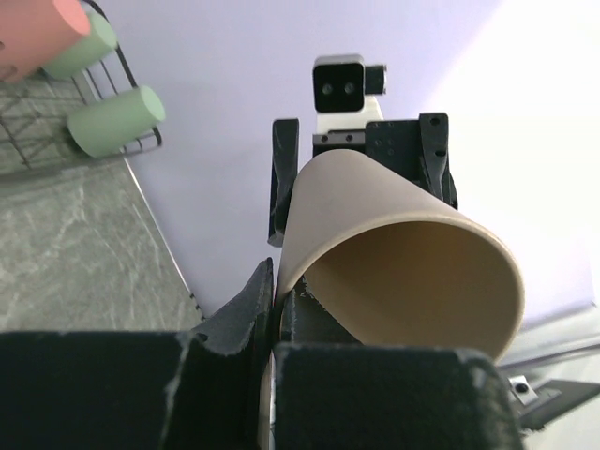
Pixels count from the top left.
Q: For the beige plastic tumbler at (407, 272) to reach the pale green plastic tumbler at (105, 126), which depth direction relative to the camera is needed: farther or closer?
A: farther
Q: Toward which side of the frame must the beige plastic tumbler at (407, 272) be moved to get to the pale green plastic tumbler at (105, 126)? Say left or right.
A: left
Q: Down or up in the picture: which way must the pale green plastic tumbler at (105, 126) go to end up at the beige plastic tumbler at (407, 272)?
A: down
